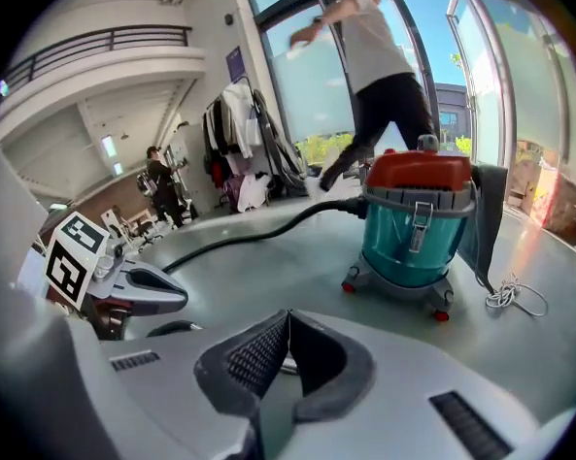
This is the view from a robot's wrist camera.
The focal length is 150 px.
Distance between point x=193, y=264 and the teal vacuum canister at x=419, y=225 please
No need to be exact.
Answer:
1116 mm
distance point x=298, y=272 and point x=234, y=173
No need to be exact.
Answer:
1717 mm
Compared with point x=395, y=177, is point x=289, y=143 closer to the camera?
Answer:
No
depth of the teal vacuum canister at x=419, y=225
No need to be exact.
Answer:
240 mm
